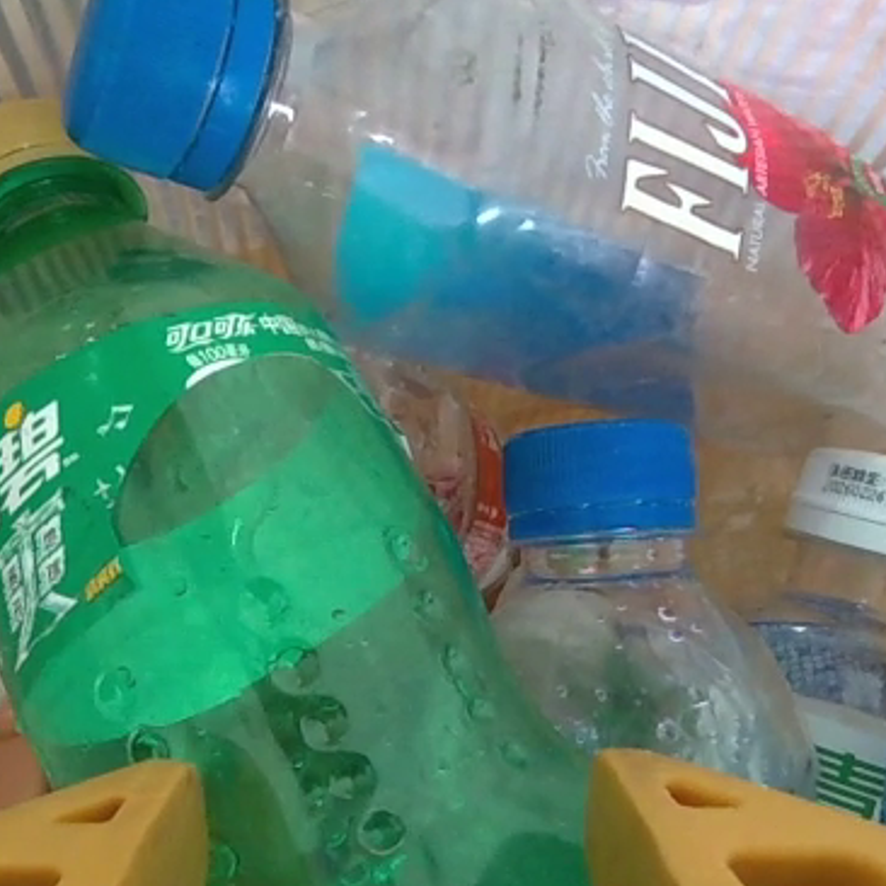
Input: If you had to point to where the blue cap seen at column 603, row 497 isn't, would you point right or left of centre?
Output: left
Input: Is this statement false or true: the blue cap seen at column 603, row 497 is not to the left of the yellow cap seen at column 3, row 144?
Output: true
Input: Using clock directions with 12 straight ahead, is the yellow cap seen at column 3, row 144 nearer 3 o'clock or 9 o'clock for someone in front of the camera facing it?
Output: 3 o'clock
